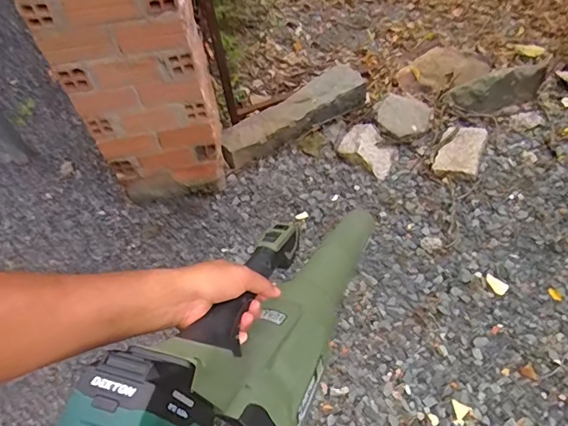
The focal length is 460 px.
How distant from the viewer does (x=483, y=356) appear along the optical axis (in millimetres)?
1306

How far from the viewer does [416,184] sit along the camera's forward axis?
1687mm

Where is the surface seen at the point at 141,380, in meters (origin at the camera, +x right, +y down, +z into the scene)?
(-0.106, 0.125, 0.338)

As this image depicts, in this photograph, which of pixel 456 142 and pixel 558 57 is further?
pixel 558 57

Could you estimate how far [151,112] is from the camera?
1348 millimetres

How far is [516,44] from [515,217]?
4.018ft

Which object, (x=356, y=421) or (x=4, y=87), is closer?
(x=356, y=421)

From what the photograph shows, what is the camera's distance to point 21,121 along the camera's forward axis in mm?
1909

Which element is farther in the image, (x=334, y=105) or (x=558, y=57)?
(x=558, y=57)

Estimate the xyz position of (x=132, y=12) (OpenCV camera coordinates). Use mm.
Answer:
(-362, -479, 1087)

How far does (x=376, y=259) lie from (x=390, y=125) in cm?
59.3

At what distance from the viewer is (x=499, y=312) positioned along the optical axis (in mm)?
1378

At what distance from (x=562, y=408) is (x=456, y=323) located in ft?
1.089

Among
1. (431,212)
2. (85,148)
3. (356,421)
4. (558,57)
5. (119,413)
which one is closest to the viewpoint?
(119,413)

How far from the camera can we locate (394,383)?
1281mm

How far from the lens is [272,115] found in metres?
1.860

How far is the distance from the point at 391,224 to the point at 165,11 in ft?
3.208

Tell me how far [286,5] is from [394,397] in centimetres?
222.6

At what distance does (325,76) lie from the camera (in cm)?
195.4

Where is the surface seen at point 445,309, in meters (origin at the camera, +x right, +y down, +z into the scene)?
(0.496, 0.297, 1.401)

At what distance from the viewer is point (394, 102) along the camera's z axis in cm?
186.7

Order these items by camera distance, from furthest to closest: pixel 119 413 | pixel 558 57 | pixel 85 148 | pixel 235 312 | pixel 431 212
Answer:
pixel 558 57 → pixel 85 148 → pixel 431 212 → pixel 235 312 → pixel 119 413

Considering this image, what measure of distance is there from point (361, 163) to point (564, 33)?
4.797 ft
